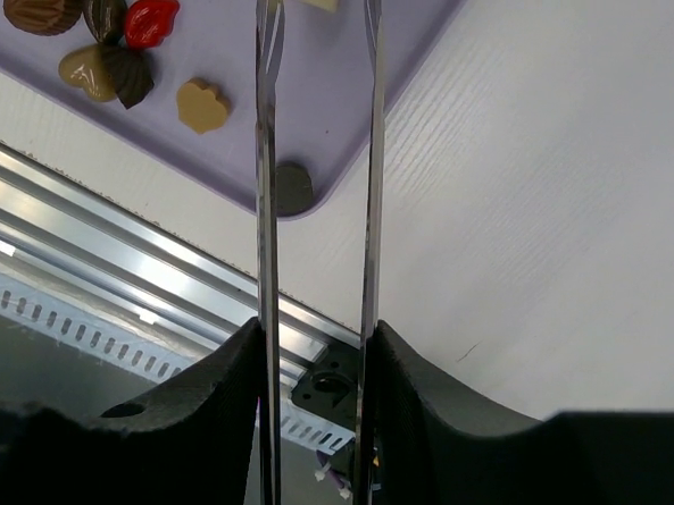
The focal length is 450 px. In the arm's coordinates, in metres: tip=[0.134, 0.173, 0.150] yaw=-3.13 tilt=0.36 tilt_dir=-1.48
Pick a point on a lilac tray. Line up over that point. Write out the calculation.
Lilac tray: pixel (325, 80)
Spot straight below the gripper: (327, 195)
Error right in the image ≈ -0.001 m
Error up in the image ≈ 0.062 m
Image right, in the arm's axes = (cos(yaw), sin(yaw)) = (cos(-3.13), sin(-3.13)) = (-1.000, -0.012)
Image up, in the arm's axes = (-sin(yaw), cos(yaw)) = (0.012, -1.000)
Move = error right × image right + error up × image up = -0.001 × (-1.000, -0.012) + 0.062 × (0.012, -1.000) = (0.002, -0.062) m
New position = tip + move = (0.134, 0.173) + (0.002, -0.062) = (0.136, 0.111) m
Length of the move = √(0.002² + (-0.062)²) = 0.062 m
Lined up before moving (within 0.02 m)? 0.062 ≥ 0.02, so no
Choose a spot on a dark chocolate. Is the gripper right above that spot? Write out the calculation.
Dark chocolate: pixel (127, 67)
Spot straight below the gripper: (327, 195)
Error right in the image ≈ -0.098 m
Error up in the image ≈ 0.069 m
Image right, in the arm's axes = (cos(yaw), sin(yaw)) = (cos(-3.13), sin(-3.13)) = (-1.000, -0.012)
Image up, in the arm's axes = (-sin(yaw), cos(yaw)) = (0.012, -1.000)
Move = error right × image right + error up × image up = -0.098 × (-1.000, -0.012) + 0.069 × (0.012, -1.000) = (0.099, -0.068) m
New position = tip + move = (0.134, 0.173) + (0.099, -0.068) = (0.233, 0.105) m
Length of the move = √(0.099² + (-0.068)²) = 0.120 m
Lined up (within 0.02 m)? 0.120 ≥ 0.02, so no
